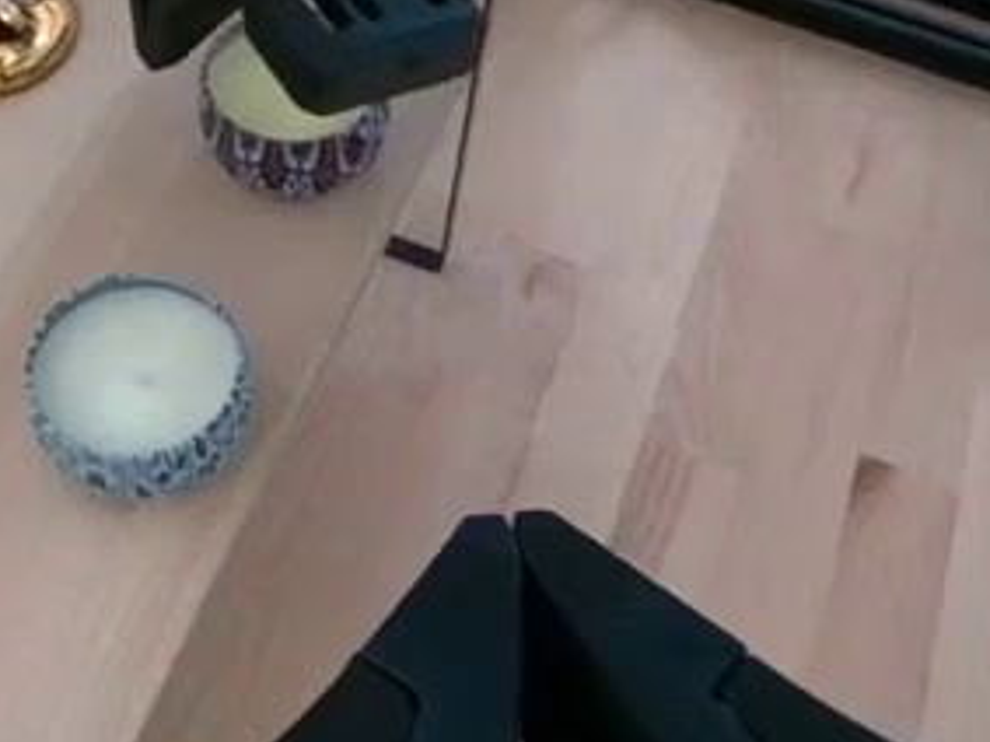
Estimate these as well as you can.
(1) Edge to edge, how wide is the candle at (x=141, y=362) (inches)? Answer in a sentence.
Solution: Width-wise, the candle at (x=141, y=362) comes in at 2.4 in.
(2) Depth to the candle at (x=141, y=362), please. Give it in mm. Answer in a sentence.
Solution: In this image, the depth of the candle at (x=141, y=362) is roughly 313 mm.
